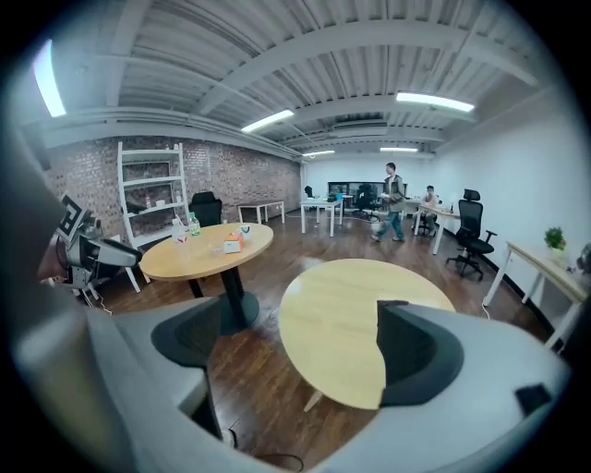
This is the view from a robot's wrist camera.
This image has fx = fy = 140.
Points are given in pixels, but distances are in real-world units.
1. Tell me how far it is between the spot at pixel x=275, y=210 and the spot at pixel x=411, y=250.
approximately 4.45 meters
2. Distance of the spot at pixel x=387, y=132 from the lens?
approximately 3.21 meters
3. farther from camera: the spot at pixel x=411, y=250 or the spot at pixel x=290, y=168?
the spot at pixel x=290, y=168
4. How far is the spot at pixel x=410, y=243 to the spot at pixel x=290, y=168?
approximately 5.28 meters
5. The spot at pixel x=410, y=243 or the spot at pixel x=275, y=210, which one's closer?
the spot at pixel x=410, y=243
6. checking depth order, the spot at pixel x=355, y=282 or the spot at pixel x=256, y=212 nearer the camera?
the spot at pixel x=355, y=282
